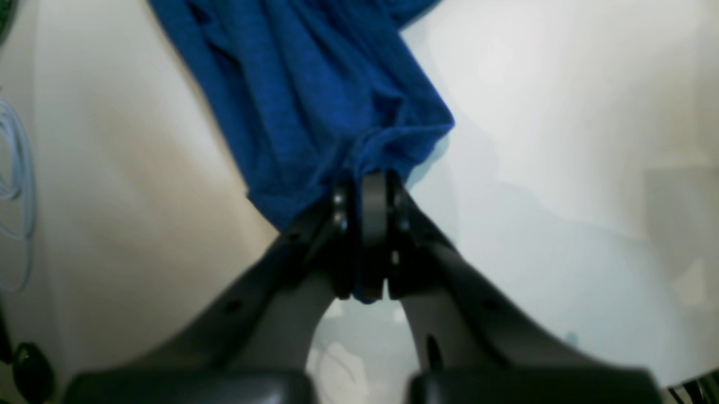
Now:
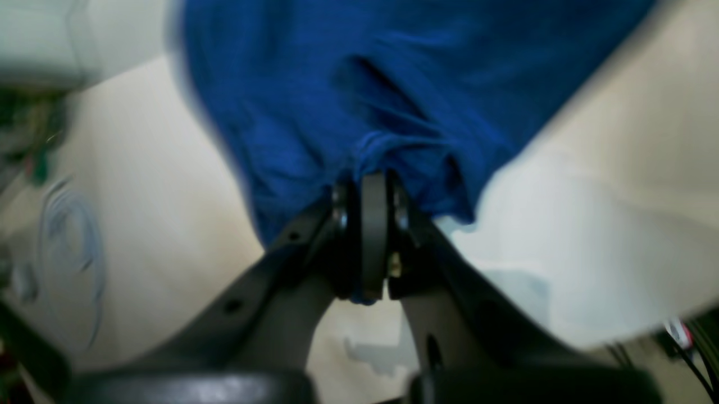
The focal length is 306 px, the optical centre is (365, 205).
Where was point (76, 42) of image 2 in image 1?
out of view
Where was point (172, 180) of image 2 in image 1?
[147, 106]
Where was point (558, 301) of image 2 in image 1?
[663, 339]
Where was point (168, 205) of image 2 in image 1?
[138, 138]
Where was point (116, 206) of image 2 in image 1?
[59, 127]
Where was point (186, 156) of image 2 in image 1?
[172, 76]
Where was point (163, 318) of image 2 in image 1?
[120, 276]
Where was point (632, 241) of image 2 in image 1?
out of view
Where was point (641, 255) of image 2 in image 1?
out of view
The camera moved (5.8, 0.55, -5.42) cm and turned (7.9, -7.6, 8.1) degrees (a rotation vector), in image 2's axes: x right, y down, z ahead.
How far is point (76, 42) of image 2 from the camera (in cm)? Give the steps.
Match in image 1: out of view, so can't triangulate
Depth by eye ≈ 34.2 cm
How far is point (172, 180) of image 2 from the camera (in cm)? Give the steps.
Match in image 1: (147, 106)
Lens distortion: small
Without the rotation = (147, 106) rotated by (-7.9, 7.6, -8.1) degrees = (200, 182)
Disparity in x = 200 - 172 = 28 px
Pixels from centre = 200 - 365 = -165 px
Depth = (focal length * move right - pixels from centre * move ahead) / disparity = (306 * 5.8 - (-165) * (-5.42)) / 28 = (1774.8 - 894.3) / 28 = 880.5 / 28 = 31.4 cm
